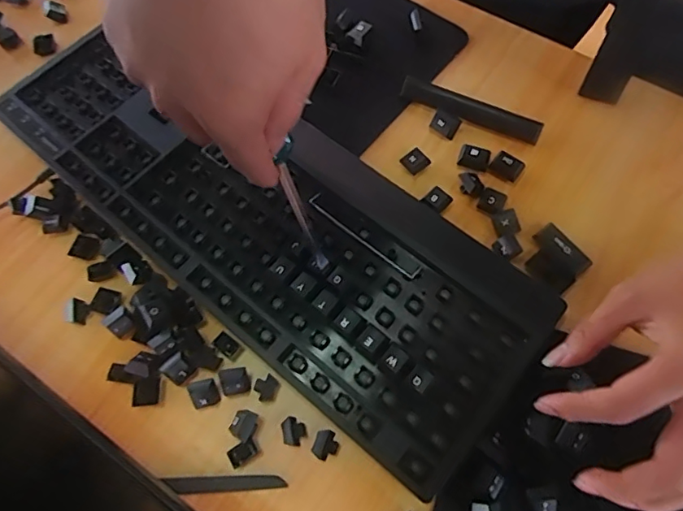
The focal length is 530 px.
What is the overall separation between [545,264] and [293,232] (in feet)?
0.57

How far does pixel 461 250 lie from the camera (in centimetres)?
37.9

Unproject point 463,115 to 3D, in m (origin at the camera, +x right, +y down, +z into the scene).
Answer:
(0.098, -0.112, 0.418)

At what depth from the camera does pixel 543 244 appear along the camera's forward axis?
0.36m

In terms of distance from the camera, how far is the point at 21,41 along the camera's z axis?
1.593 feet

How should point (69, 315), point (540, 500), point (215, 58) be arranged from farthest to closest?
point (69, 315) → point (540, 500) → point (215, 58)

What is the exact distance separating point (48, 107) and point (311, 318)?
28.0 cm

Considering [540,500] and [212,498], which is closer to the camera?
[540,500]

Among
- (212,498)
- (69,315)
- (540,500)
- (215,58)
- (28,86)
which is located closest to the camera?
(215,58)

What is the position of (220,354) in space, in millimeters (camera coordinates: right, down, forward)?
(-80, 66, 365)

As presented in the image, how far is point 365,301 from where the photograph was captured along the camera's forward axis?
358 mm

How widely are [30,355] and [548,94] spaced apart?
0.43m

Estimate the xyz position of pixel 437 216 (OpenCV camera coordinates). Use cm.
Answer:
(7.1, -2.9, 38.9)

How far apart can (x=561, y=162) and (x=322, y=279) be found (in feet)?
0.67

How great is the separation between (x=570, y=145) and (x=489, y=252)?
111 mm

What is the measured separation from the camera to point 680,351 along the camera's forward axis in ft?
0.84

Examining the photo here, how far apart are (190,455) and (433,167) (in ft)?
0.86

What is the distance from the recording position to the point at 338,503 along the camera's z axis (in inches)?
12.81

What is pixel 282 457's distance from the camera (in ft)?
1.11

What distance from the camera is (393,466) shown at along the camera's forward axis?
0.31 meters

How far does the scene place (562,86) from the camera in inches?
16.39

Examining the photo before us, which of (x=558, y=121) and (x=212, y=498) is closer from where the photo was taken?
(x=212, y=498)
